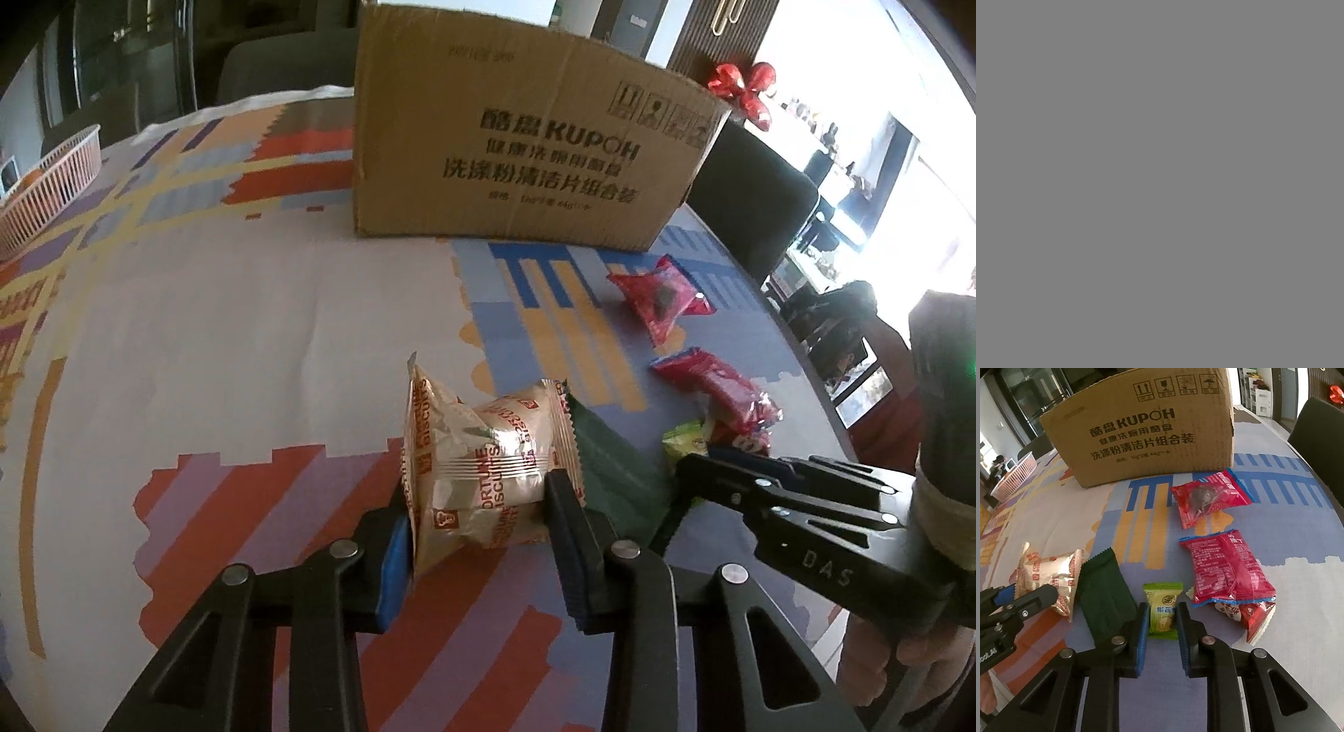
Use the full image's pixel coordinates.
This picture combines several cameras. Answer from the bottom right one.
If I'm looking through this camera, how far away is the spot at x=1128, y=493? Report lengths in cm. 21.6 cm
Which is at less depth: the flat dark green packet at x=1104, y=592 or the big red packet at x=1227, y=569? The big red packet
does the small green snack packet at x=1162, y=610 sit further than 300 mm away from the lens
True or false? False
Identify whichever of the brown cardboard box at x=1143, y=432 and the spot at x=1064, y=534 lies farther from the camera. The spot at x=1064, y=534
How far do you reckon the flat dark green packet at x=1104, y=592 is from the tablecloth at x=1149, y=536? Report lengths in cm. 6.9 cm
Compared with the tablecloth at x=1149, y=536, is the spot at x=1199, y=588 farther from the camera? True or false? False
